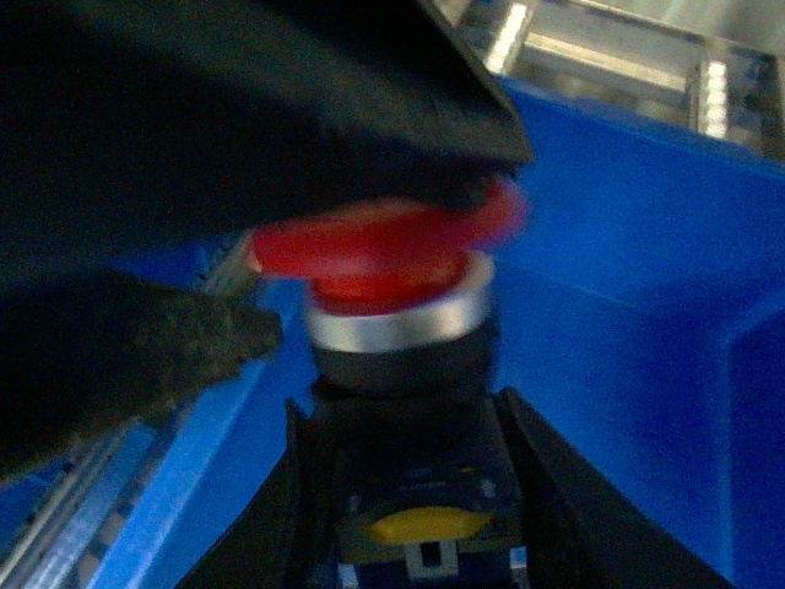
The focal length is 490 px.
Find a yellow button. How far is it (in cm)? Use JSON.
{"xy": [423, 524], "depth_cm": 7.1}
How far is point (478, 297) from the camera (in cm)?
7.5
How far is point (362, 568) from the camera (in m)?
0.080
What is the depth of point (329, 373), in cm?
7.9
